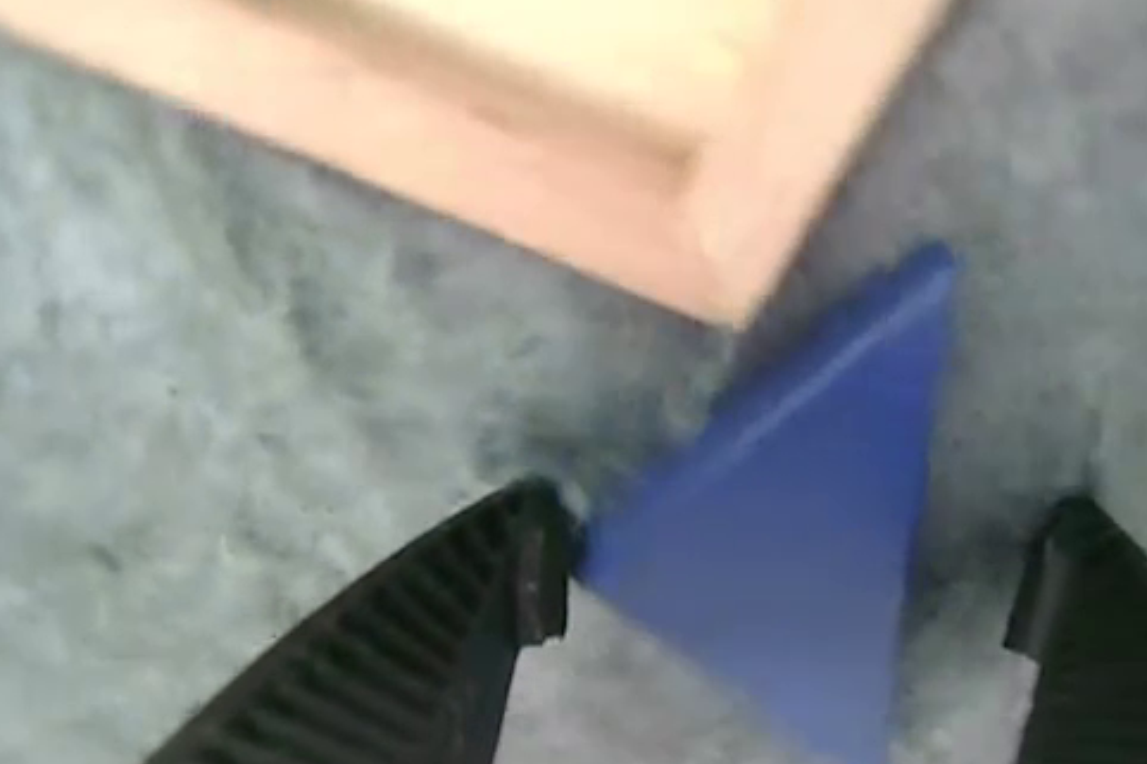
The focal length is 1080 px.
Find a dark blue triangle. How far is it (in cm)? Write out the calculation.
Position in the image: (757, 553)
Edge pixels: (643, 480), (916, 521)
Apparent size = sqrt((916 - 643)**2 + (521 - 480)**2) = 276 px
True size ~ 2.8 cm
Depth = focal length * true size / apparent size = 1080 * 2.8 / 276 = 11.0 cm
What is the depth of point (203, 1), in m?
0.087
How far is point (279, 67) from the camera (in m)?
0.088
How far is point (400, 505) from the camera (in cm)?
11.9
